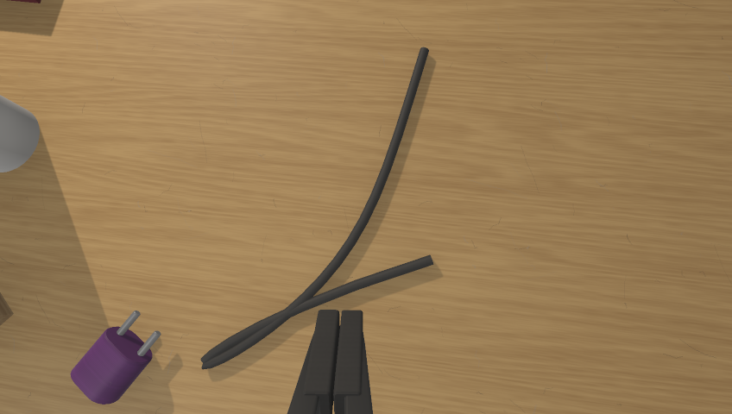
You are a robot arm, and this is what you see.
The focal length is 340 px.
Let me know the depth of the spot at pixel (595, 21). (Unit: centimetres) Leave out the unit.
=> 23.5
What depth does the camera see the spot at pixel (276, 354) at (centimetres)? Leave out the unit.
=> 21.4
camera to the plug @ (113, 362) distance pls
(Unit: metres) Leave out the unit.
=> 0.199
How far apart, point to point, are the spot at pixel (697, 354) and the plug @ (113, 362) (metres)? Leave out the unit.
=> 0.334
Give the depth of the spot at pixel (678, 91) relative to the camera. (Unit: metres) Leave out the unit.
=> 0.222
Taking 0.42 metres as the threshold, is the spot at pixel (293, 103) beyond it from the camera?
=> no
